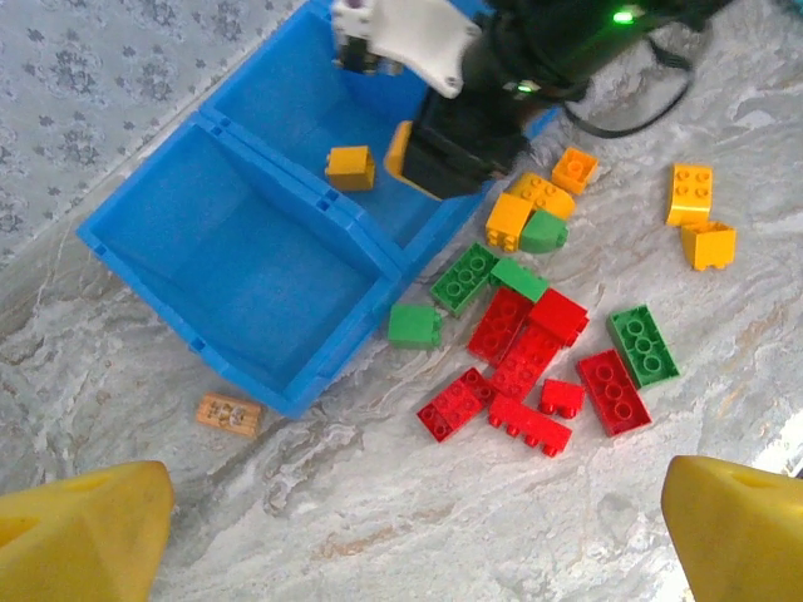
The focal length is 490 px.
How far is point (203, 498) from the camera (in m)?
0.438
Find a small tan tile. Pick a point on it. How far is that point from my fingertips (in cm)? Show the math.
Where the fingertips would meet: at (414, 486), depth ≈ 9.3 cm
Small tan tile: at (230, 411), depth ≈ 44.6 cm
Ahead = object depth − fingertip depth = 44.6 − 9.3 = 35.3 cm
Right of the fingertips ≈ -16.3 cm
Down from the fingertips ≈ 6.5 cm
Distance = √(ahead² + right² + down²) = √(35.3² + (-16.3)² + 6.5²) = 39.4 cm
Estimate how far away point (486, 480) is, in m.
0.404
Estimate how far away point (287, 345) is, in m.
0.471
